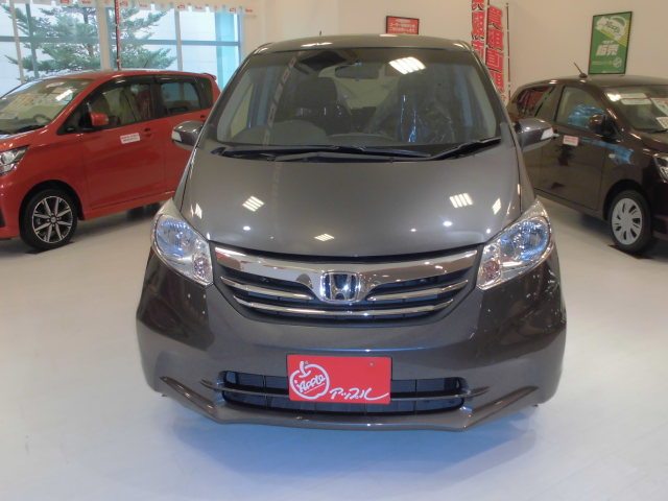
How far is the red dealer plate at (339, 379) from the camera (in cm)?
180.1
